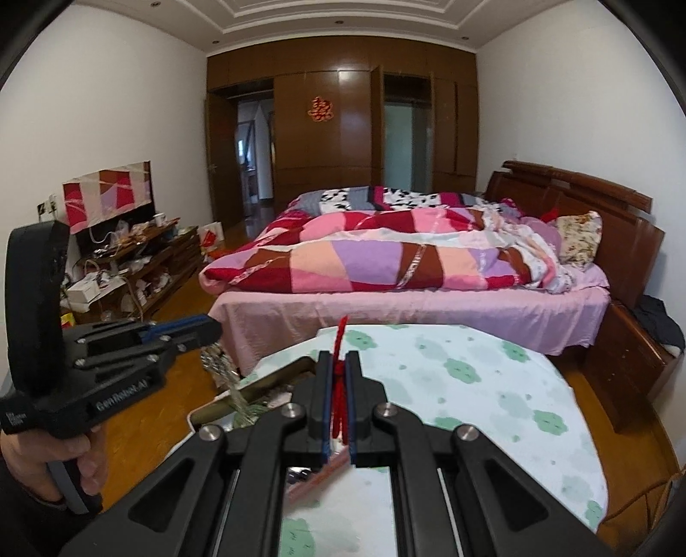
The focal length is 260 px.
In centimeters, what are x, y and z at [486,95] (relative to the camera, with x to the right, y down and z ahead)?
(189.0, -245.3, 215.0)

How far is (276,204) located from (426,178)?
6.504 feet

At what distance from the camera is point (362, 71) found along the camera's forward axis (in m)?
2.308

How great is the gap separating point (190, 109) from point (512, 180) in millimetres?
3523

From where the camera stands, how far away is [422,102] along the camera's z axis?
107.50 inches

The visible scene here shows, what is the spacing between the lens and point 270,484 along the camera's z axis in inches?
1.94

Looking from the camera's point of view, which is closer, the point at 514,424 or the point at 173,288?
the point at 514,424

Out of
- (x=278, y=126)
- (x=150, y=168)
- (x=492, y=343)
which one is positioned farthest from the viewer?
(x=278, y=126)

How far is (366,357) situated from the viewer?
0.428 m

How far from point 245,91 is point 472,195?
11.341 ft

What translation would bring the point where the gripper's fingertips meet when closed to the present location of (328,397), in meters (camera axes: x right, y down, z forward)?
(-0.003, 0.000, -0.043)

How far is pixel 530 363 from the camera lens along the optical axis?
1.198 feet

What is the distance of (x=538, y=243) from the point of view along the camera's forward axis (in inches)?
39.38

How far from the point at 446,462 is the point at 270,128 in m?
4.677

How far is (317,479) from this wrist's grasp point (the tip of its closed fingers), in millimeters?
192

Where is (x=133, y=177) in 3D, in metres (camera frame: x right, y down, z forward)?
(-1.574, -0.906, 1.462)

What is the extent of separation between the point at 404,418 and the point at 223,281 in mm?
970

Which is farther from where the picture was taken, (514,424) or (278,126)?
(278,126)

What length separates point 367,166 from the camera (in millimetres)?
2946

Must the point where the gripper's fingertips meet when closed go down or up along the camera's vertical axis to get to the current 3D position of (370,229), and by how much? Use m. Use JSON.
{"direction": "up", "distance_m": 0.315}

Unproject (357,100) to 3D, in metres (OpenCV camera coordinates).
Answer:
(0.271, -2.309, 2.527)

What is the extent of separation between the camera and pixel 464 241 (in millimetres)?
1052

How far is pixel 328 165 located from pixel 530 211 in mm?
2315

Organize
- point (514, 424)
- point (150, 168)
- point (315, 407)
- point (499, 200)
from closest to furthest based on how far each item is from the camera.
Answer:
point (315, 407), point (514, 424), point (150, 168), point (499, 200)

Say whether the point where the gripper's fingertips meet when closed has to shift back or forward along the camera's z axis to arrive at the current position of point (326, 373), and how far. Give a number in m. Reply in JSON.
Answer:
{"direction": "back", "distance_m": 0.030}

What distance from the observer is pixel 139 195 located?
5.129ft

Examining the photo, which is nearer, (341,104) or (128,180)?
(128,180)
